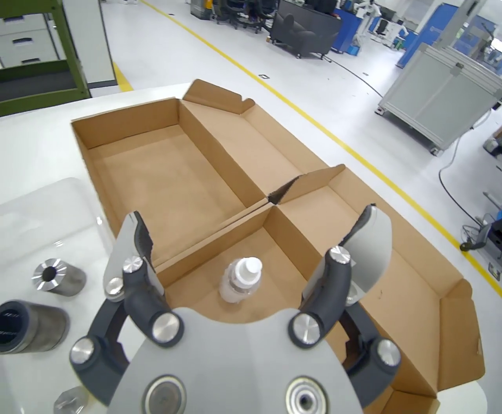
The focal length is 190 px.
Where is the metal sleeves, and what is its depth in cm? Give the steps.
Pixel: (59, 276)
Edge pixels: (55, 294), (63, 260)
Size in pixels = sqrt((63 - 55)^2 + (294 - 260)^2) = 35 px
Actual size: about 4.0 cm
Depth = focal length * actual size / size in pixels = 190 * 4.0 / 35 = 21.7 cm
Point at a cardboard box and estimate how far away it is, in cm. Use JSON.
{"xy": [393, 297], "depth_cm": 26.3}
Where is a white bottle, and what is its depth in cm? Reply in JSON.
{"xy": [239, 280], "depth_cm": 18.1}
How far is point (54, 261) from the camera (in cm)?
21.3
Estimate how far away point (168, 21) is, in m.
2.770
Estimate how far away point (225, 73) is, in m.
2.015
